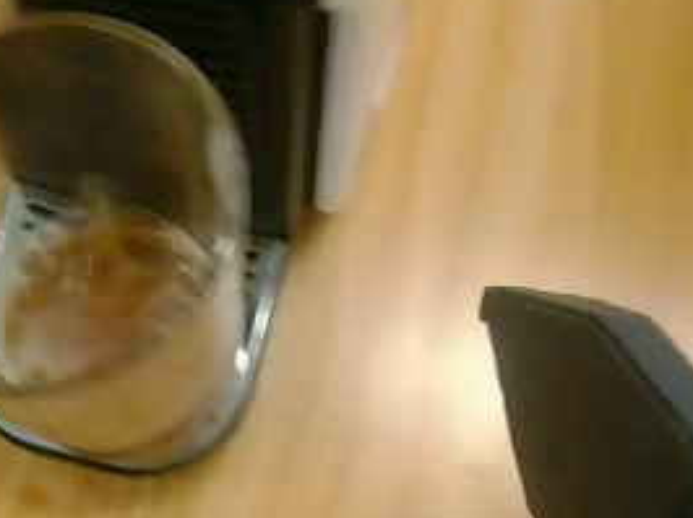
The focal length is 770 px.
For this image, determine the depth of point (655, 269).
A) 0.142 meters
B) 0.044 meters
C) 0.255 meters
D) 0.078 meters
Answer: C) 0.255 meters
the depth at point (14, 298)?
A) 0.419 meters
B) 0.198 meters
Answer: B) 0.198 meters
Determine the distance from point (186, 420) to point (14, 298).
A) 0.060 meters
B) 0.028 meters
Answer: A) 0.060 meters
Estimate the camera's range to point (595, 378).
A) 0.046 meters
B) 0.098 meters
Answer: B) 0.098 meters
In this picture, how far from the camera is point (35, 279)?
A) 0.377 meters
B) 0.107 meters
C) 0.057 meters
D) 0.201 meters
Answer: D) 0.201 meters
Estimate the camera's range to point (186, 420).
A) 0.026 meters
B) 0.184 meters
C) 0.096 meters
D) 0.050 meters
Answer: B) 0.184 meters
